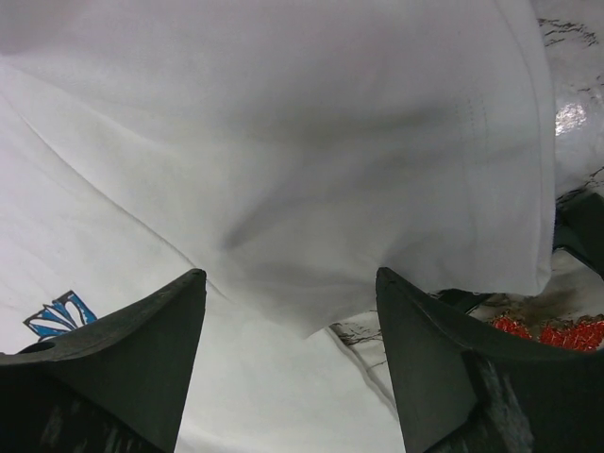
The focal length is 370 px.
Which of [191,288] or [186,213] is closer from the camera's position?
[191,288]

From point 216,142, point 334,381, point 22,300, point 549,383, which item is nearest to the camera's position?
point 549,383

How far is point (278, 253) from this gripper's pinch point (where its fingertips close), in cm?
1.1

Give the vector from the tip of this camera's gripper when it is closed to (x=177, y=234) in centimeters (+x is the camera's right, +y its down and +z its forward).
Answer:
(-4.8, -1.7, 0.8)

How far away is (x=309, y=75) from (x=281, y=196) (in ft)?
0.15

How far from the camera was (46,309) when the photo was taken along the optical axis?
0.698 feet

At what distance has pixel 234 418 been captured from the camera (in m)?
0.23

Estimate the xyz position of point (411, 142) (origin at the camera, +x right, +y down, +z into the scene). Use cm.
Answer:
(3.3, -2.7, 11.4)

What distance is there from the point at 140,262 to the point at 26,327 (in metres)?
0.12

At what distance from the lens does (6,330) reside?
23.8 cm

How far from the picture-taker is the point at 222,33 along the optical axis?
102 millimetres

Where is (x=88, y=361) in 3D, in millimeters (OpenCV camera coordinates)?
(-40, 25, 68)

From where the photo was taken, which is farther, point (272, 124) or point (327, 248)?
point (327, 248)

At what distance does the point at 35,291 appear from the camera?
0.20 metres

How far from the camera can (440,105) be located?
104mm

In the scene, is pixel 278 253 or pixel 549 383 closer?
pixel 549 383

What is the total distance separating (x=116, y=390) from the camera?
0.257 feet

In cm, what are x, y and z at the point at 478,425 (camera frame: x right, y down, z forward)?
(3.1, 3.5, 6.4)

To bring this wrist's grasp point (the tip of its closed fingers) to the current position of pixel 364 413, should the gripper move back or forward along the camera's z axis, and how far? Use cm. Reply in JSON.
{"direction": "forward", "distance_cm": 4.7}

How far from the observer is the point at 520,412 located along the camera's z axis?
0.06 m

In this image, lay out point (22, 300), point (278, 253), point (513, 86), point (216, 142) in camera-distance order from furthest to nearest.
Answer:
point (22, 300) > point (278, 253) > point (216, 142) > point (513, 86)

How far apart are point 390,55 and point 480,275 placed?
0.277ft

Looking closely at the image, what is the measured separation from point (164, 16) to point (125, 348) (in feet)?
0.29

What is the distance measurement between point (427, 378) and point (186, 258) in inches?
4.47

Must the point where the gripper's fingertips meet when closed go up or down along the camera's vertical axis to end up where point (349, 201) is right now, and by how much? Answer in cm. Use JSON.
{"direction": "up", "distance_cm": 2.9}

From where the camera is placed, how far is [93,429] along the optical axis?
0.07 m

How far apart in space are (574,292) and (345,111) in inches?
4.28
